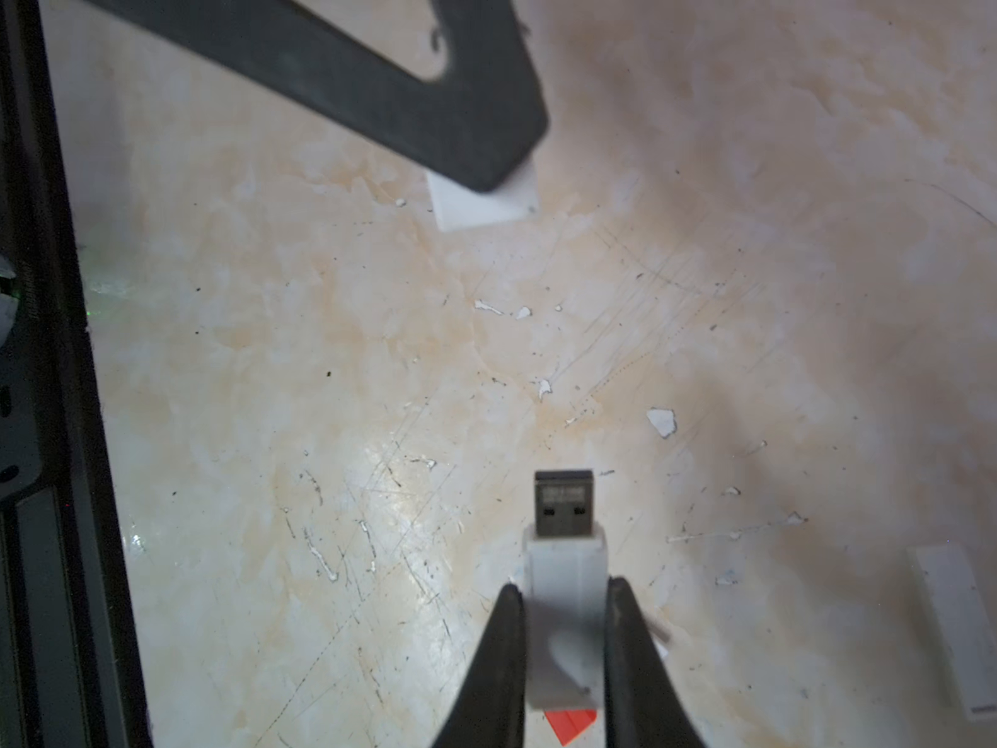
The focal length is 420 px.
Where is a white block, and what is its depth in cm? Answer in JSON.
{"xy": [979, 684], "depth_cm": 15.7}
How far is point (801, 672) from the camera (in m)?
0.168
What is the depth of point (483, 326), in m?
0.208
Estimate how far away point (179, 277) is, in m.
0.230
